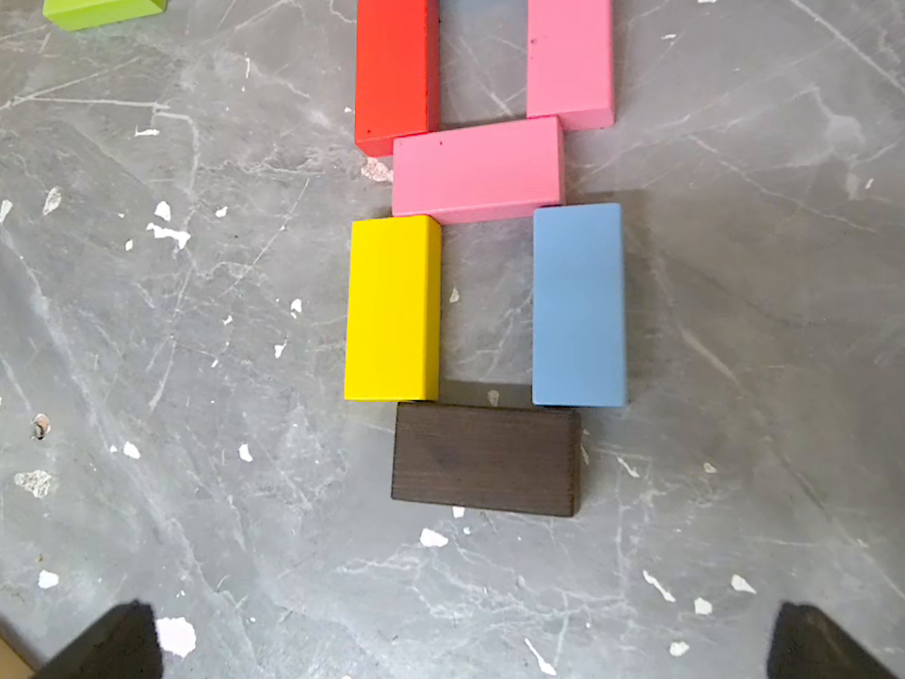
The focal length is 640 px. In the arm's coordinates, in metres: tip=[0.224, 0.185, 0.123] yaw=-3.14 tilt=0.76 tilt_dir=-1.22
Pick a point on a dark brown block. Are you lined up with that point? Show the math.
Dark brown block: pixel (485, 460)
Going straight down, the gripper lands at: (567, 540)
Offset right in the picture ~ -0.023 m
Offset up in the picture ~ 0.023 m
Picture right, in the arm's axes = (cos(yaw), sin(yaw)) = (cos(-3.14), sin(-3.14)) = (-1.000, -0.002)
Picture up, in the arm's axes = (-sin(yaw), cos(yaw)) = (0.002, -1.000)
Move = offset right * picture right + offset up * picture up = -0.023 * (-1.000, -0.002) + 0.023 * (0.002, -1.000) = (0.023, -0.023) m
New position = tip + move = (0.224, 0.185) + (0.023, -0.023) = (0.247, 0.162) m
Distance to move = sqrt(0.023**2 + (-0.023)**2) = 0.033 m
Lined up (within 0.02 m)? 0.033 >= 0.02, so no
